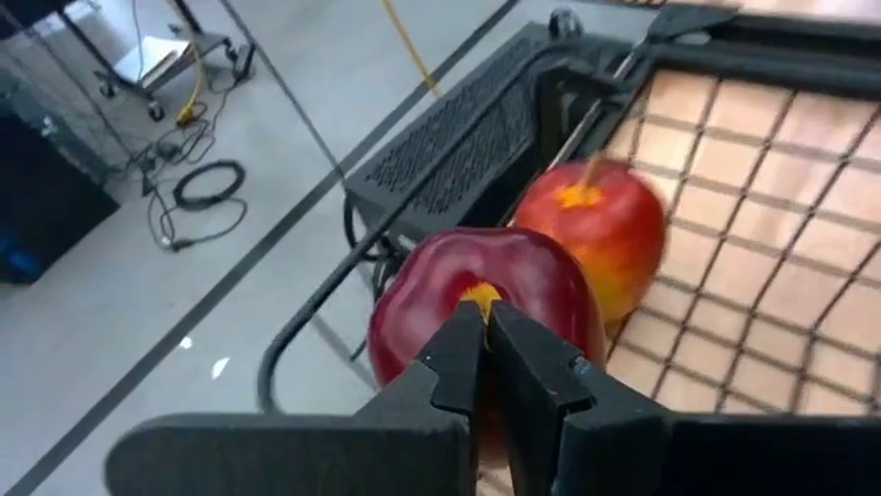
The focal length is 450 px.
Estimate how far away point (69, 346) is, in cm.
149.3
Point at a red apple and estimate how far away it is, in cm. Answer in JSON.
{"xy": [600, 215], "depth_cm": 19.5}
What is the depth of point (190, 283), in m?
1.543
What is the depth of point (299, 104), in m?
2.033
